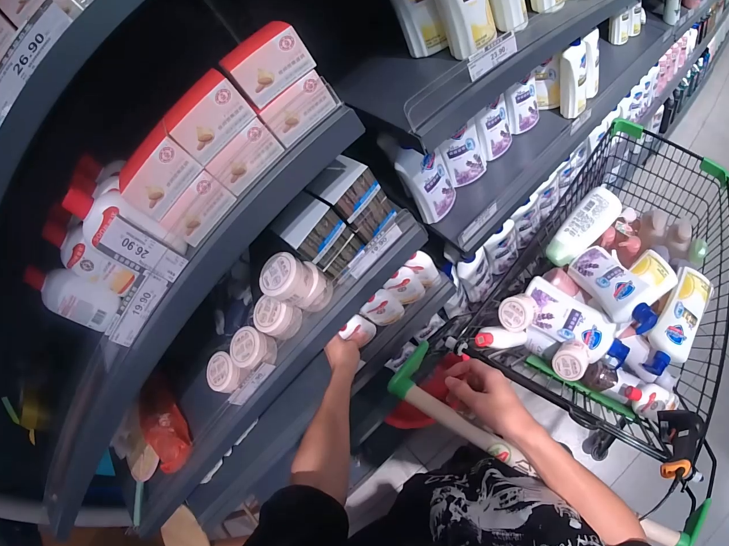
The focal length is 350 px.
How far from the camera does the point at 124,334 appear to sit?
321 mm

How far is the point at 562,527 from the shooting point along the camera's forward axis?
225mm

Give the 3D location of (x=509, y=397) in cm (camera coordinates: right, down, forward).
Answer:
(16.5, 14.4, 36.2)

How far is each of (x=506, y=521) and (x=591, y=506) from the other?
102 mm

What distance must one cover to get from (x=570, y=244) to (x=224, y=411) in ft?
2.411

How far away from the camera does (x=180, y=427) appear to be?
1.810ft

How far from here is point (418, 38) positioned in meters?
0.449

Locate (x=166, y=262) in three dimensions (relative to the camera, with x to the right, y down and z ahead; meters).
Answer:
(-0.204, -0.013, 0.318)

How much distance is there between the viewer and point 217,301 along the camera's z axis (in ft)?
1.859

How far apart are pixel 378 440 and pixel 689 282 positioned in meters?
1.114

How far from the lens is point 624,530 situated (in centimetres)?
22.4

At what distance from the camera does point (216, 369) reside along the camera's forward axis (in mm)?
533

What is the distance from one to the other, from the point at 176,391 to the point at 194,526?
485 millimetres

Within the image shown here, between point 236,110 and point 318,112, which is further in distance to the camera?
point 318,112

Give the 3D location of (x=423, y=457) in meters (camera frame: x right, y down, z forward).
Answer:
(0.214, 0.723, 1.229)

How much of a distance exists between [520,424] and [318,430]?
0.267 m

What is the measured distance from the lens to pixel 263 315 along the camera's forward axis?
53.1 centimetres

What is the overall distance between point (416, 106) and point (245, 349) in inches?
16.72

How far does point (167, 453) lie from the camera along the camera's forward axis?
517 millimetres
